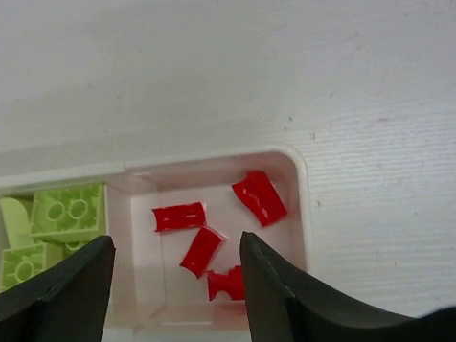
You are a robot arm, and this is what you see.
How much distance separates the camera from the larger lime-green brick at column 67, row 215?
23.5cm
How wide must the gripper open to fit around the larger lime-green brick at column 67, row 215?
3.5cm
